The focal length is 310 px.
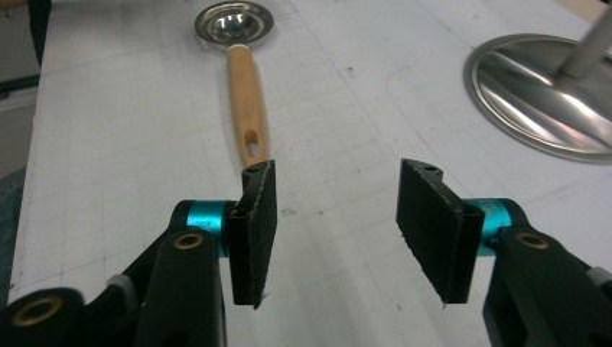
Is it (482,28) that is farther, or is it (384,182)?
(482,28)

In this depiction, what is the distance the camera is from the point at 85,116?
0.247 metres

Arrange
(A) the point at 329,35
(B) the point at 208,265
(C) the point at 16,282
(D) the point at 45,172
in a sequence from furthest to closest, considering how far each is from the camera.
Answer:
(A) the point at 329,35 → (D) the point at 45,172 → (C) the point at 16,282 → (B) the point at 208,265

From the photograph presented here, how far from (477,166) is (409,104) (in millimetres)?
70

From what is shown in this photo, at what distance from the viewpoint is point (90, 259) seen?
0.597ft

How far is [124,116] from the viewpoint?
246 mm

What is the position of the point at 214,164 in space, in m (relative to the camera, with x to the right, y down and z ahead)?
(-0.063, -0.007, 0.219)

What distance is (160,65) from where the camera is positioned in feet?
0.916

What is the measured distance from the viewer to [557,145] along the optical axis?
0.711ft

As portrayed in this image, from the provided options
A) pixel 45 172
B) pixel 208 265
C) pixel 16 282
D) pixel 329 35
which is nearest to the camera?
pixel 208 265

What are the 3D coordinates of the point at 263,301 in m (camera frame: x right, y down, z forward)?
(-0.022, 0.067, 0.166)

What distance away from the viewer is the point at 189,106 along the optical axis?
25.1 cm

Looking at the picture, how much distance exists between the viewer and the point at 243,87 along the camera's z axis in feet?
0.773

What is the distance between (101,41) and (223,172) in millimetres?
211

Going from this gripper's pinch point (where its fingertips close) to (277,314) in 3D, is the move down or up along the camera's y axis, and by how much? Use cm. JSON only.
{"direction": "down", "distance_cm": 6.4}

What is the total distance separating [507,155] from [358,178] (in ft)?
0.356

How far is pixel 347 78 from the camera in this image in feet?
0.870

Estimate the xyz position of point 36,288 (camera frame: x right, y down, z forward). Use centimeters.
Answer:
(-15.0, 6.4, 17.4)

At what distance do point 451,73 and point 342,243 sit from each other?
183 mm

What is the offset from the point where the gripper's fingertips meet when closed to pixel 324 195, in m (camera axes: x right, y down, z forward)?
(0.003, 0.006, 0.091)

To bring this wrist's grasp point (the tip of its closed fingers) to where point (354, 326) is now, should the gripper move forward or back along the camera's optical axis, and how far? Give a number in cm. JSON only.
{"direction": "forward", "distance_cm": 4.6}

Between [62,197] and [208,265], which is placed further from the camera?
[62,197]

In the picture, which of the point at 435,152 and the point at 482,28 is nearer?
the point at 435,152

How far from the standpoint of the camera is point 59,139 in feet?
0.770

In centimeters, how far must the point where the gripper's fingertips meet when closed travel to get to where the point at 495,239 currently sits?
5.3

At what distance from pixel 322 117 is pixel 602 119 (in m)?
0.201

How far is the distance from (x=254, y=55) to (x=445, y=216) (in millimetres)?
250
